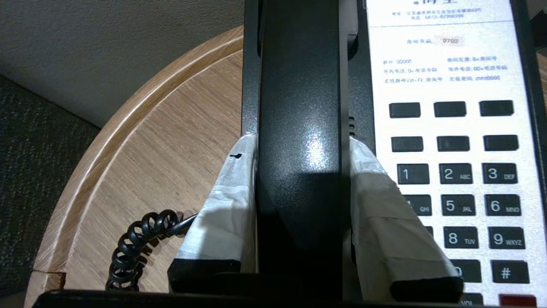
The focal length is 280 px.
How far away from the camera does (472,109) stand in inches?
5.80

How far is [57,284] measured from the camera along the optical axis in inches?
7.19

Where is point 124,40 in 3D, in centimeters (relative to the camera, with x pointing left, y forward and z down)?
(19.6, 35.8, -15.0)

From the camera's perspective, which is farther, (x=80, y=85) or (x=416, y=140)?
(x=80, y=85)

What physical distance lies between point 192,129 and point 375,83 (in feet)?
0.425

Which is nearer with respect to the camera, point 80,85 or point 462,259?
point 462,259

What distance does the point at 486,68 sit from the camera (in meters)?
0.150

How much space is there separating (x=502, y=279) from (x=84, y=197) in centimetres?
25.8

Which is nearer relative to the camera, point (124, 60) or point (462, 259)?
point (462, 259)

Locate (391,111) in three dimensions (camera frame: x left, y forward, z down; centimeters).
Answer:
(-6.3, 14.9, -2.4)

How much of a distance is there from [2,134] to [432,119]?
44.0cm

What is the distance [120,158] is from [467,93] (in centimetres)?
22.8

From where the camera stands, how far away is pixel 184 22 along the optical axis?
349 mm

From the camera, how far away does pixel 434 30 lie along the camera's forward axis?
156 mm

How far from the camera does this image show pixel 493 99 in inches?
5.78

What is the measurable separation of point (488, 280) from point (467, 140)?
7.0 centimetres

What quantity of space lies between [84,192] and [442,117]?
0.237 meters

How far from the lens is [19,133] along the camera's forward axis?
345 millimetres

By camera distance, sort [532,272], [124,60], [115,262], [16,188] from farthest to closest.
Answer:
1. [124,60]
2. [16,188]
3. [115,262]
4. [532,272]

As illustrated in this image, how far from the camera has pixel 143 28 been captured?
1.130 feet

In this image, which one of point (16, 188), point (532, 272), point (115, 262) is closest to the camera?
point (532, 272)

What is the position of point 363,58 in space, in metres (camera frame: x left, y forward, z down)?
(-0.048, 0.151, -0.053)

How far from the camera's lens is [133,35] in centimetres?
35.2
